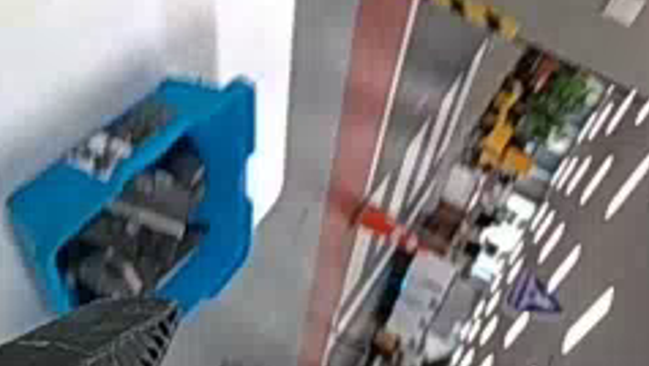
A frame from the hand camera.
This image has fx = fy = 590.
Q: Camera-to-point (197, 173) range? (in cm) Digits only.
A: 64.0
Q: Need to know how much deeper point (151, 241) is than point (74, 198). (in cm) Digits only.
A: 13.5
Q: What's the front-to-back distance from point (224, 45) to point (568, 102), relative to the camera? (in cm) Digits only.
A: 1040.9
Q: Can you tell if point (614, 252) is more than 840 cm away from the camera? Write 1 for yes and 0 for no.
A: 0
